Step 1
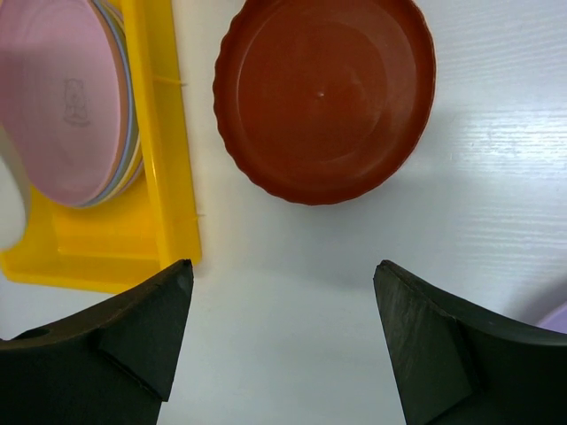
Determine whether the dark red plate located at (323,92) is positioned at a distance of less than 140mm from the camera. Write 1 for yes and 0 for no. 0
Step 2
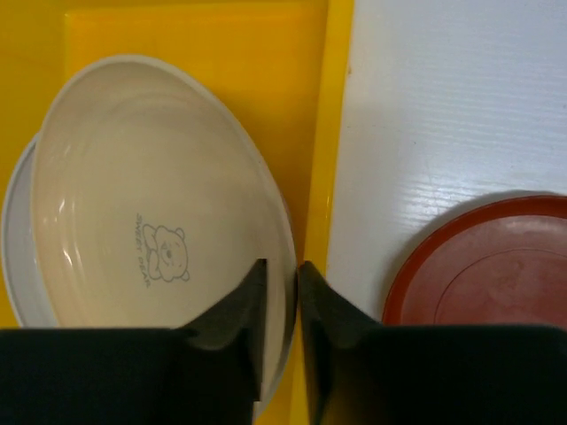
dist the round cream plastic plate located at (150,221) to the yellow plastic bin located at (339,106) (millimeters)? 124mm
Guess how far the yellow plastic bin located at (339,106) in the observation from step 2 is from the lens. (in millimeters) 174mm
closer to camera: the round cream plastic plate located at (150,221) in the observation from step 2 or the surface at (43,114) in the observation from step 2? The round cream plastic plate located at (150,221) in the observation from step 2
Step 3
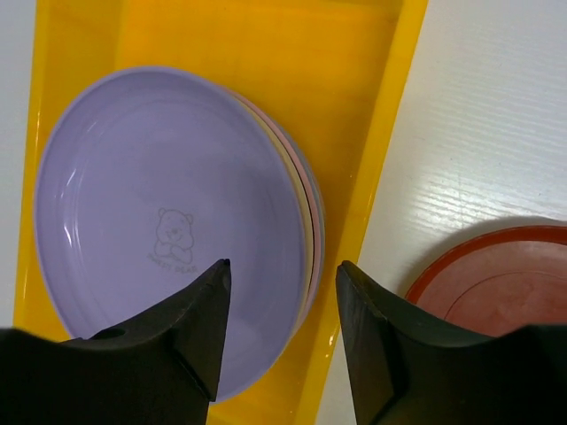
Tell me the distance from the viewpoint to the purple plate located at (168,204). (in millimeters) 229mm
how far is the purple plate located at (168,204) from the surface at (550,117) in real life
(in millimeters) 244mm
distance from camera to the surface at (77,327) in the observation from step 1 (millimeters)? 79mm
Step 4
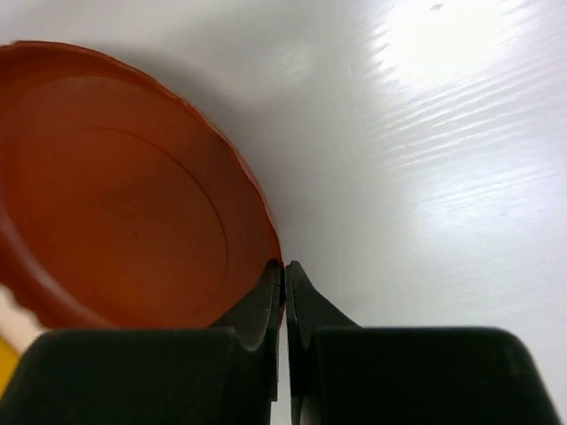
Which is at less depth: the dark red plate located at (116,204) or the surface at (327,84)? The surface at (327,84)
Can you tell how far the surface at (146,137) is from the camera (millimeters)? 153mm
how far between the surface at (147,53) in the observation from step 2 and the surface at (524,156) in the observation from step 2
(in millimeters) 264mm
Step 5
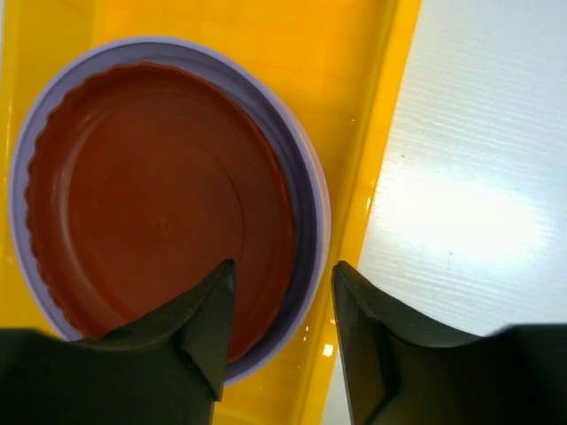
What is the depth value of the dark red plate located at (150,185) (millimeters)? 202mm
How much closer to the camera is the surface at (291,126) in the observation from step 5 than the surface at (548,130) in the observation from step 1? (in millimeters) 63mm
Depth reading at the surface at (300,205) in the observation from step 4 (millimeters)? 163mm
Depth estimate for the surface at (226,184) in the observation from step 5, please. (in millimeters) 189mm
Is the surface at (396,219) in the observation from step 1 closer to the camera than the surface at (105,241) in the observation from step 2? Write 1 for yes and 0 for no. 0
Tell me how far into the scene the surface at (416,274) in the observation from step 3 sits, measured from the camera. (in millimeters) 243mm
